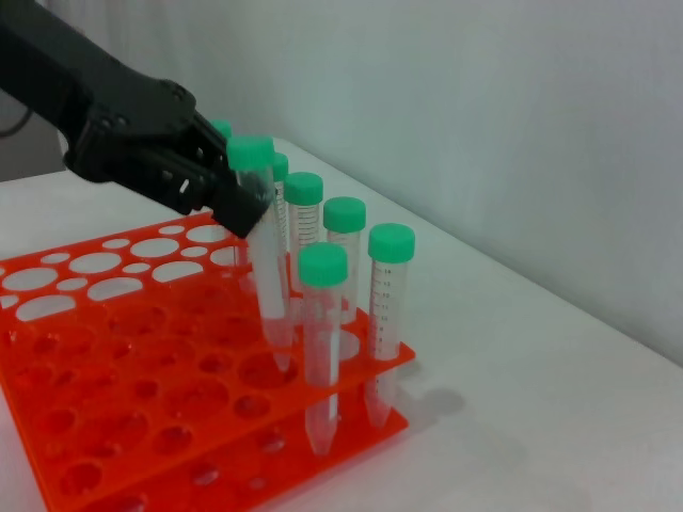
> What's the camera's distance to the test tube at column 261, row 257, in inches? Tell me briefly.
Along the camera's viewing axis, the test tube at column 261, row 257 is 12.4 inches out.
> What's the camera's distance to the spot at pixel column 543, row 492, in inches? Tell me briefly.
Along the camera's viewing axis, the spot at pixel column 543, row 492 is 13.1 inches out.
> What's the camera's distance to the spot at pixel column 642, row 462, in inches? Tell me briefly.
Along the camera's viewing axis, the spot at pixel column 642, row 462 is 13.9 inches out.
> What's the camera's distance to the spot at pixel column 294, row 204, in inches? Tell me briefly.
Along the camera's viewing axis, the spot at pixel column 294, row 204 is 13.7 inches out.
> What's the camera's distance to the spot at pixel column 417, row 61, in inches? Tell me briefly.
Along the camera's viewing axis, the spot at pixel column 417, row 61 is 22.2 inches out.
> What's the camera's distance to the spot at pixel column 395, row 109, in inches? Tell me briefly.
Along the camera's viewing axis, the spot at pixel column 395, row 109 is 23.8 inches out.
